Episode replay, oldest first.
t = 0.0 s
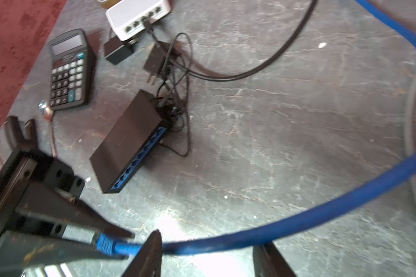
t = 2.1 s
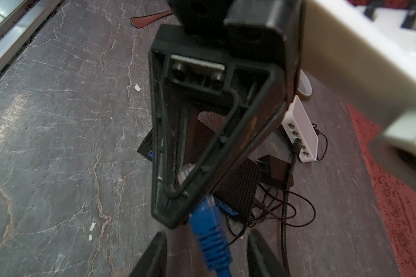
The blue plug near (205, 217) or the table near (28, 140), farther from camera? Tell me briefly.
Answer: Farther: the table
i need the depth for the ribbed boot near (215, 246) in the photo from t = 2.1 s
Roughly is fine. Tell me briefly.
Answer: 0.09 m.
